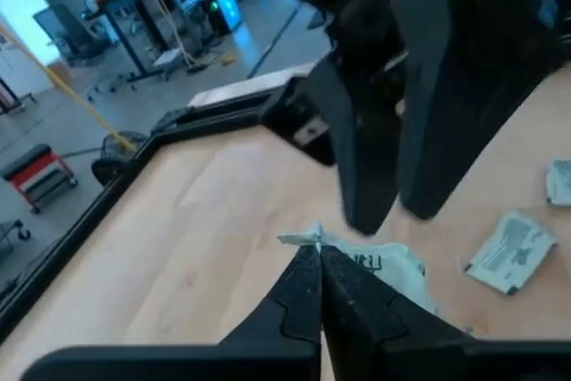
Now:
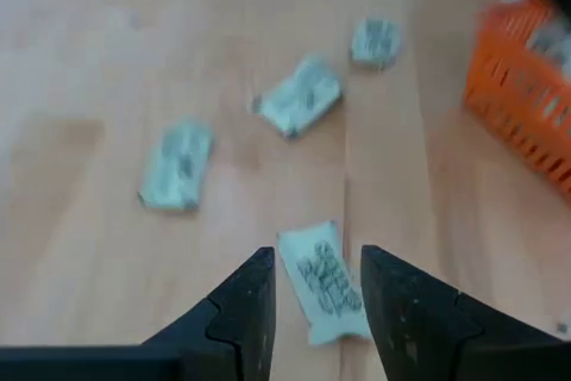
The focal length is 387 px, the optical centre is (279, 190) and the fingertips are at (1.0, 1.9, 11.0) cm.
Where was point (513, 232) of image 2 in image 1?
out of view
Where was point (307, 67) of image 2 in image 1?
[509, 220]
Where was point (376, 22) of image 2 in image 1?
[567, 162]
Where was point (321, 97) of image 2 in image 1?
[532, 250]
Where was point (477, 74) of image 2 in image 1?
out of view
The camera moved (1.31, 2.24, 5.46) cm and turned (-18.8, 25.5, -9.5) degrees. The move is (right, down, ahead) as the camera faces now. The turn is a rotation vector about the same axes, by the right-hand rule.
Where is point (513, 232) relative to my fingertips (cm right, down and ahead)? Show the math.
Match in image 1: out of view, so can't triangulate
Depth: about 19.9 cm
Right of the camera: about 12.2 cm
Down from the camera: about 2.2 cm
Offset = (right, down, depth) - fingertips = (12.2, 2.2, 19.9) - (1.0, 1.9, 11.0) = (11.2, 0.3, 8.9) cm
Would the fingertips close on that exact spot? no
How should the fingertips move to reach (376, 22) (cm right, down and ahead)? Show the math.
Match in image 1: (567, 162)
Lens distortion: small
Without the rotation = (567, 162) rotated by (18.8, -25.5, 9.5) degrees = (374, 74)
Parallax in y = 74 - 22 = 52 px
Pixels from centre = 74 - 190 = -116 px
Depth = (focal length * move down - pixels from centre * move ahead) / parallax = (387 * 2.24 - (-116) * 5.46) / 52 = (866.88 - (-633.36)) / 52 = 1500.24 / 52 = 28.9 cm
Right of the camera: about 7.3 cm
Down from the camera: about -12.7 cm
Offset = (right, down, depth) - fingertips = (7.3, -12.7, 28.9) - (1.0, 1.9, 11.0) = (6.3, -14.6, 17.9) cm
Would the fingertips close on that exact spot? no
